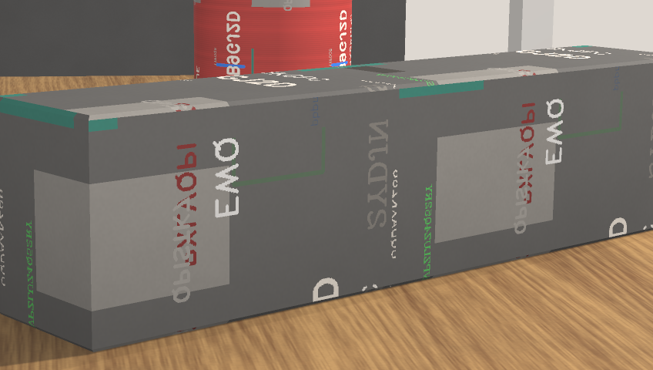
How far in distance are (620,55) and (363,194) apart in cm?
10.2

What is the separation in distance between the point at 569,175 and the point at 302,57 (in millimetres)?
120

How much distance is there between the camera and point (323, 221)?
31.6 cm

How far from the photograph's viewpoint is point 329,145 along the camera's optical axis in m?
0.31

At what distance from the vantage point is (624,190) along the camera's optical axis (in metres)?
0.38

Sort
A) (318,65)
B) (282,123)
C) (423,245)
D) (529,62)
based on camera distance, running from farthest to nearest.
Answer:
(318,65) > (529,62) > (423,245) > (282,123)

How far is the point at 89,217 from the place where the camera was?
0.28m

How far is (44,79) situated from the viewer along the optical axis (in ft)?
2.27

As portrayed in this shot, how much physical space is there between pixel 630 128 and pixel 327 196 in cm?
10.0

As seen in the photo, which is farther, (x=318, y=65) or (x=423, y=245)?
(x=318, y=65)

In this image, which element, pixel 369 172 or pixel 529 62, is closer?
pixel 369 172

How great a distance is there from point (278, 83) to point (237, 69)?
5.45 inches

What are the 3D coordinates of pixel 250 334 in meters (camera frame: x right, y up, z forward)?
(-0.015, -0.029, 0.296)

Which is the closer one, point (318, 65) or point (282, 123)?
point (282, 123)

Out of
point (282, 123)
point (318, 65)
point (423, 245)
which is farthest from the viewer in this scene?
point (318, 65)

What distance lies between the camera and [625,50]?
405 millimetres

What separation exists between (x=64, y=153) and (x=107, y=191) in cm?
1.1

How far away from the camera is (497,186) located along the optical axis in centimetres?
35.0

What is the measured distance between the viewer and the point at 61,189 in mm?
283

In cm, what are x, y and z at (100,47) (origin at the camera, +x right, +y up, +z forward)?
(-13.2, 8.0, 89.4)

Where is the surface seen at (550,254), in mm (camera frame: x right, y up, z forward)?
(53, -17, 365)

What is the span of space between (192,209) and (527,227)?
9.9 centimetres

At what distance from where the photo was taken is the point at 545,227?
364 millimetres
